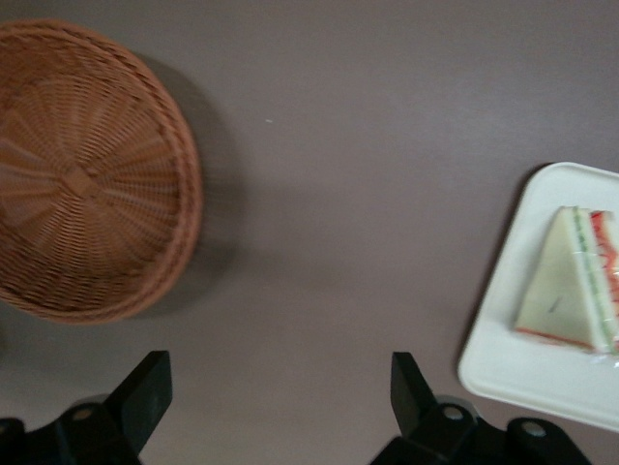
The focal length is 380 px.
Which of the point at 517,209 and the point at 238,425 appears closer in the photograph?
the point at 517,209

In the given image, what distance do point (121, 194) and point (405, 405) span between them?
0.38m

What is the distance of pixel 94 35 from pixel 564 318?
1.750 ft

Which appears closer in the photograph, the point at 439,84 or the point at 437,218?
the point at 439,84

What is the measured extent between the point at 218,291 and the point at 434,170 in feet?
0.88

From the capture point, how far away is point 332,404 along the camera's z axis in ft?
1.47

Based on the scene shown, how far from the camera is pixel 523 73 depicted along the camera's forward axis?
13.83 inches

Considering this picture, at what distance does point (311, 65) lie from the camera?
36.6 centimetres

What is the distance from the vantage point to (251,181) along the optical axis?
1.302 ft

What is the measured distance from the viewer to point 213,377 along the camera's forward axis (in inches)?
17.91

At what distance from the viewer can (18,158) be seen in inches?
15.84

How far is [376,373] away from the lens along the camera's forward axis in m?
0.43

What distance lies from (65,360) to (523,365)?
54.8 centimetres

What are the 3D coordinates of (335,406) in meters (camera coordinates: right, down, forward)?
(0.028, 0.203, 0.450)

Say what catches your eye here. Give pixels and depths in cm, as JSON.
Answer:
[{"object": "cream tray", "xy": [521, 373], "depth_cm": 41.4}, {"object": "sandwich", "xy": [571, 293], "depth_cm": 38.6}, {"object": "reddish-brown woven basket", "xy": [82, 175], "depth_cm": 40.1}]

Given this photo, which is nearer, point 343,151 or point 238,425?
point 343,151

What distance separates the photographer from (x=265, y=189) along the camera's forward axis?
39.8 cm

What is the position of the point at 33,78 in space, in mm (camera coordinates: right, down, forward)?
(-281, -160, 376)
